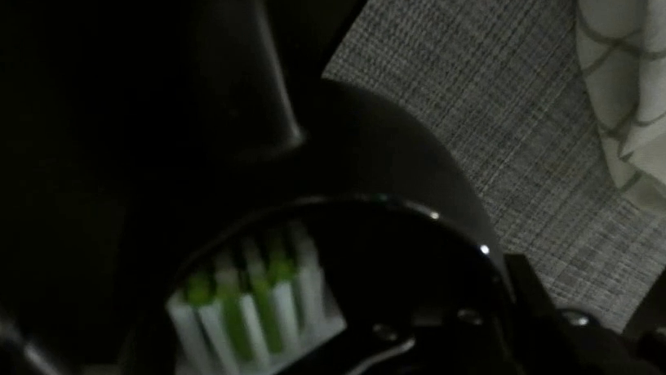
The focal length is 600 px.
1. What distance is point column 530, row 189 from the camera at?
29.9cm
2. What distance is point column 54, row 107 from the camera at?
18.3cm
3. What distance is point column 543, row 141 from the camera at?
28.4cm
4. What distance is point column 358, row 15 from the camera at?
20.8cm
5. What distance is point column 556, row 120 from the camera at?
28.0cm
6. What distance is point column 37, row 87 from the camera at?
17.8cm
